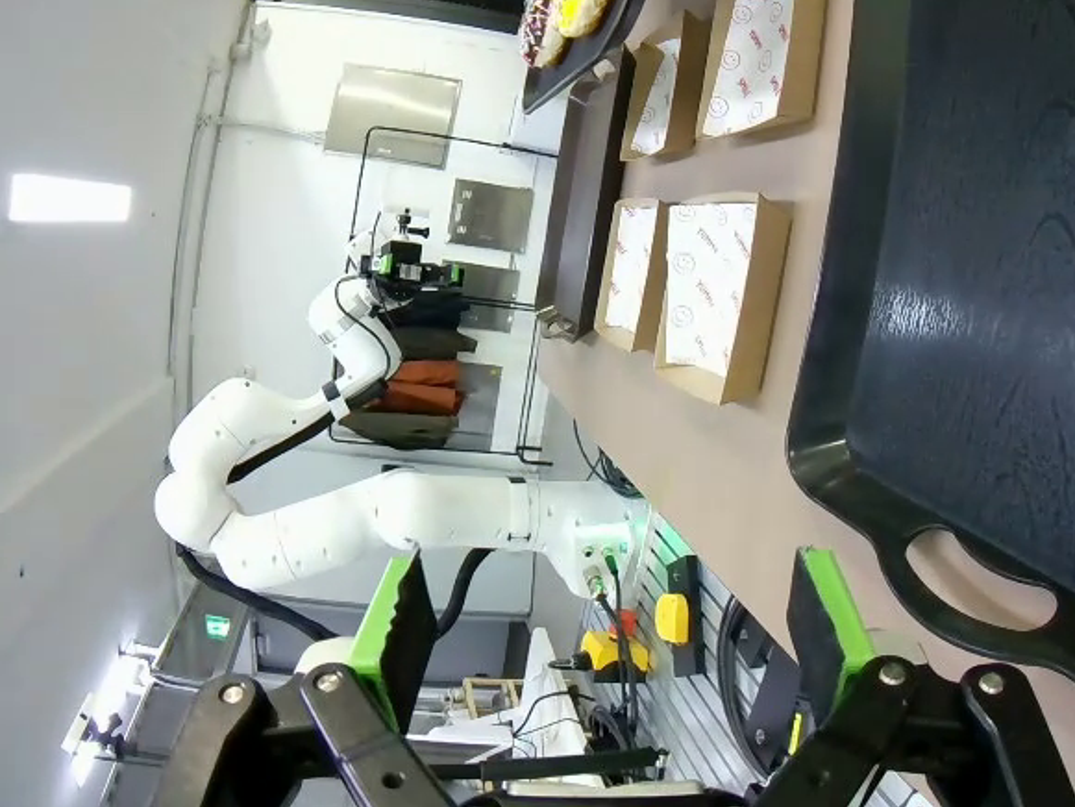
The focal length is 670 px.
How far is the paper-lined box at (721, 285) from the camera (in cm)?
48.8
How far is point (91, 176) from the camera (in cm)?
230.4
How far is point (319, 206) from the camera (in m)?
4.09
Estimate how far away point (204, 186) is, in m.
3.71
